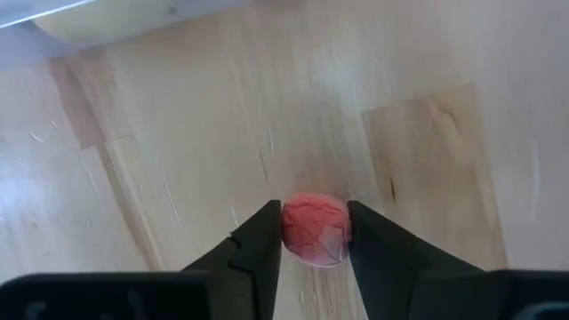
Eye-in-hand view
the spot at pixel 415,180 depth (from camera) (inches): 4
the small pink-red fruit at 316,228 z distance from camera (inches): 4
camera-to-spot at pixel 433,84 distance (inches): 4
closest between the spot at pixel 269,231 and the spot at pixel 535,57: spot at pixel 269,231
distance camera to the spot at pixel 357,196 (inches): 4
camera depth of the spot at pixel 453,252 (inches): 4
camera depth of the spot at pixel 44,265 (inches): 4
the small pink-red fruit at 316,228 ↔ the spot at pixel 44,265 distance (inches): 4
